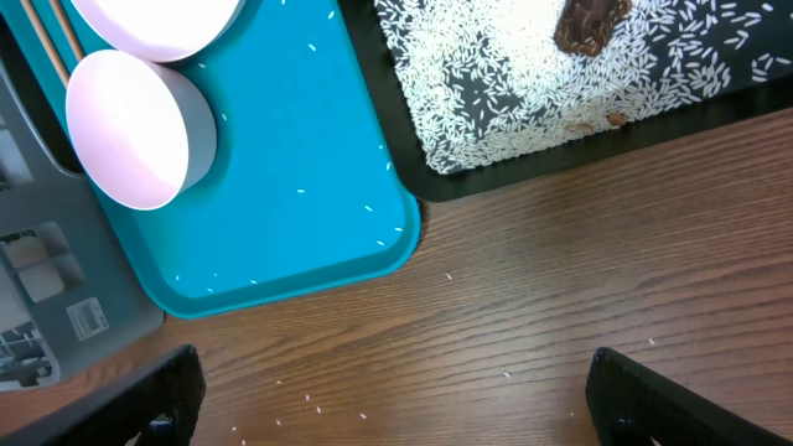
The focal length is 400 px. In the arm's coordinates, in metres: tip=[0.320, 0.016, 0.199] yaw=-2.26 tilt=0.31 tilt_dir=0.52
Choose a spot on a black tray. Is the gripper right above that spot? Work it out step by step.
Black tray: pixel (763, 98)
Where the gripper would land: (476, 188)
Gap right in the image: about 0.146 m
Gap up in the image: about 0.060 m
Image right, in the arm's axes = (cos(yaw), sin(yaw)) = (cos(-2.26), sin(-2.26)) = (-0.636, -0.772)
Image up, in the arm's axes = (-sin(yaw), cos(yaw)) = (0.772, -0.636)
Move = gap right * image right + gap up * image up = 0.146 * (-0.636, -0.772) + 0.060 * (0.772, -0.636) = (-0.047, -0.151) m
Goal = tip + move = (0.320, 0.016) + (-0.047, -0.151) = (0.273, -0.135) m
Length of the move = sqrt((-0.047)^2 + (-0.151)^2) = 0.158 m
Lined up (within 0.02 m)? 0.158 >= 0.02, so no
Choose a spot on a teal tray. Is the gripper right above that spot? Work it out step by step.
Teal tray: pixel (295, 223)
Where the gripper would land: (476, 188)
Gap right in the image: about -0.147 m
Gap up in the image: about -0.045 m
Image right, in the arm's axes = (cos(yaw), sin(yaw)) = (cos(-2.26), sin(-2.26)) = (-0.636, -0.772)
Image up, in the arm's axes = (-sin(yaw), cos(yaw)) = (0.772, -0.636)
Move = gap right * image right + gap up * image up = -0.147 * (-0.636, -0.772) + (-0.045) * (0.772, -0.636) = (0.059, 0.142) m
Goal = tip + move = (0.320, 0.016) + (0.059, 0.142) = (0.379, 0.158) m
Length of the move = sqrt(0.059^2 + 0.142^2) = 0.154 m
Lined up (within 0.02 m)? 0.154 >= 0.02, so no
